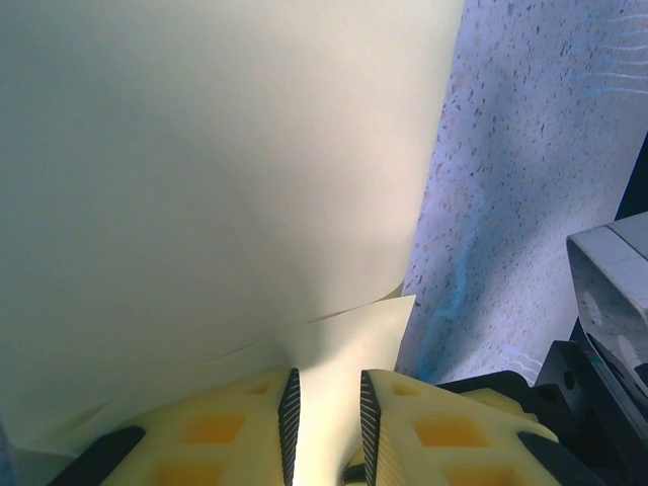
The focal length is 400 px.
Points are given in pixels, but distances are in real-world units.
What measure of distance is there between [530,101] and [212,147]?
14.1 cm

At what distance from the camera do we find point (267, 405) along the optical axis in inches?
2.78

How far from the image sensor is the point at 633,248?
0.100 m

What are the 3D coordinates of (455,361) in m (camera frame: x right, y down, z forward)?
(0.063, 0.057, 0.188)

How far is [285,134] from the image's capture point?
0.071 m

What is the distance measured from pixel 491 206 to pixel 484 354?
0.351 feet

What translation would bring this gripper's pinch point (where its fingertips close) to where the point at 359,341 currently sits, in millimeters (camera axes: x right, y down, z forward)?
(9, -6, 20)

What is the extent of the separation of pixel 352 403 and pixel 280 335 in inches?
1.93

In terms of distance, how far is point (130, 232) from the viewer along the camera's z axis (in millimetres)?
57

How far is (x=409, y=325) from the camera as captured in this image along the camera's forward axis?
0.137 metres

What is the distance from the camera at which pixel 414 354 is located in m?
0.149

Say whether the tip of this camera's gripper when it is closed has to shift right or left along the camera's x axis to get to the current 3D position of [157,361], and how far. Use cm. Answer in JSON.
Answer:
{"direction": "left", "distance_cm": 2.9}

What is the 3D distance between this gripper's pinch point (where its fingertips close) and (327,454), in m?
0.043

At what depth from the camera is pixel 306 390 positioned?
0.334 feet

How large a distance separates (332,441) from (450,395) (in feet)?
0.201

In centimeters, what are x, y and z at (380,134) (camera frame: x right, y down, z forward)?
(1.3, -2.5, 9.1)

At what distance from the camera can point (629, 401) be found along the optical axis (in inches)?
4.94

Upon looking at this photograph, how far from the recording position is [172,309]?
66 mm

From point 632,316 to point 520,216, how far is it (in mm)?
104

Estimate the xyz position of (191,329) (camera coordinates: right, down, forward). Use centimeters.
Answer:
(-2.3, 1.5, 7.0)

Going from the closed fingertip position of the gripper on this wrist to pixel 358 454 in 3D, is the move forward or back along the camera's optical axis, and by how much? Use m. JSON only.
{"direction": "forward", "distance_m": 0.044}

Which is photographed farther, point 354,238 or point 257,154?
point 354,238

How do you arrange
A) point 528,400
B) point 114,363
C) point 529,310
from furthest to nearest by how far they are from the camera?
1. point 529,310
2. point 528,400
3. point 114,363

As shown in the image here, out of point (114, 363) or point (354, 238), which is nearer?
point (114, 363)

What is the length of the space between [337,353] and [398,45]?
0.078 m

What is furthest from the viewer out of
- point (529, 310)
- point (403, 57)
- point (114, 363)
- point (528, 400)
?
point (529, 310)

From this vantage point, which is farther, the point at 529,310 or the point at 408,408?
the point at 529,310
